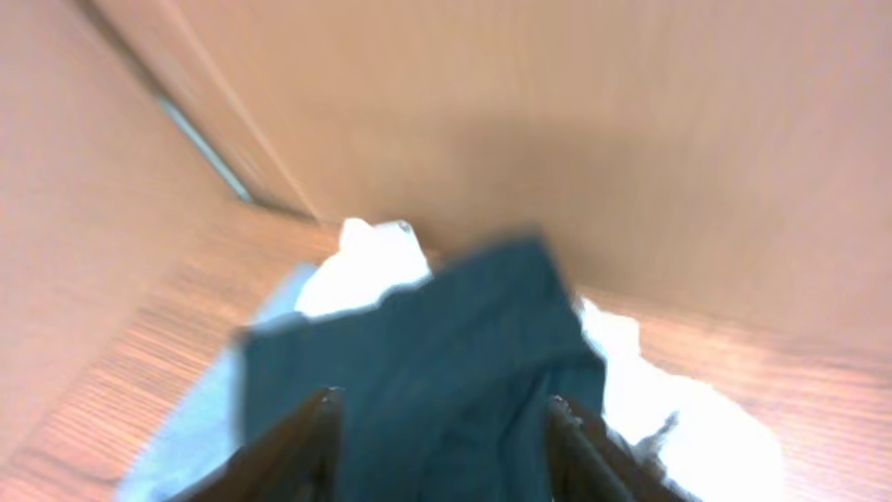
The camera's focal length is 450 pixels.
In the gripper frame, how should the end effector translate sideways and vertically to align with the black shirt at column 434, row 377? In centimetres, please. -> 0.5 centimetres left, 7.3 centimetres down.
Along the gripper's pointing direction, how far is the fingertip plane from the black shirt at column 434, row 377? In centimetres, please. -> 9.3 centimetres.
